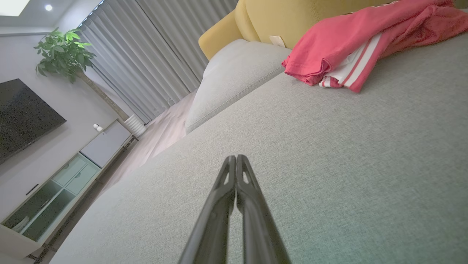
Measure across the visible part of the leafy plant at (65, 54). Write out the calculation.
True size ≈ 81.2 cm
Opposite edges: (39, 73), (83, 42)
Size in the image = √((83 - 39)² + (73 - 42)²) = 54 px
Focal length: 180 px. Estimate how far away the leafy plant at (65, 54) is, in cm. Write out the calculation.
Distance = focal length × true size / size in the image = 180 × 81.2 / 54 = 270.7 cm
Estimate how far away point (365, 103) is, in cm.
20.8
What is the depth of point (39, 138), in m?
2.048
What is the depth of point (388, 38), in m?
0.210
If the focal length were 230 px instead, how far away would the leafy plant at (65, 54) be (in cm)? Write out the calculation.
Distance = focal length × true size / size in the image = 230 × 81.2 / 54 = 345.9 cm
